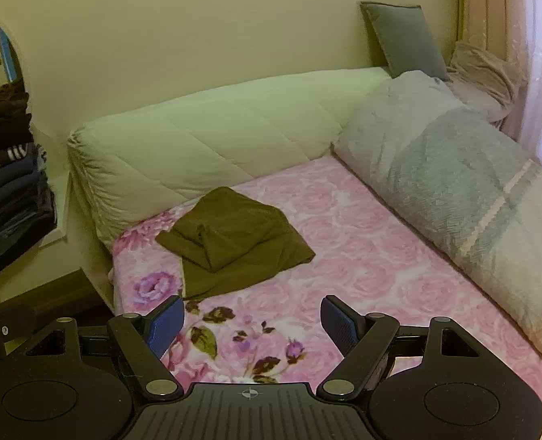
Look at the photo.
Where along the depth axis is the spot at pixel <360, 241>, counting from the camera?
The spot at pixel <360, 241> lies at roughly 73.5 centimeters from the camera.

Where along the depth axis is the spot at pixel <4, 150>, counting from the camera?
The spot at pixel <4, 150> lies at roughly 45.0 centimeters from the camera.

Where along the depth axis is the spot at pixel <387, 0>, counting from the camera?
The spot at pixel <387, 0> lies at roughly 103.7 centimeters from the camera.

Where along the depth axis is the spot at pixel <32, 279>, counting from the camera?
The spot at pixel <32, 279> lies at roughly 62.9 centimeters from the camera.

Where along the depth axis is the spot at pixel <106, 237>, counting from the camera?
The spot at pixel <106, 237> lies at roughly 94.0 centimeters from the camera.

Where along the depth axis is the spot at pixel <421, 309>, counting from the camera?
The spot at pixel <421, 309> lies at roughly 57.5 centimeters from the camera.

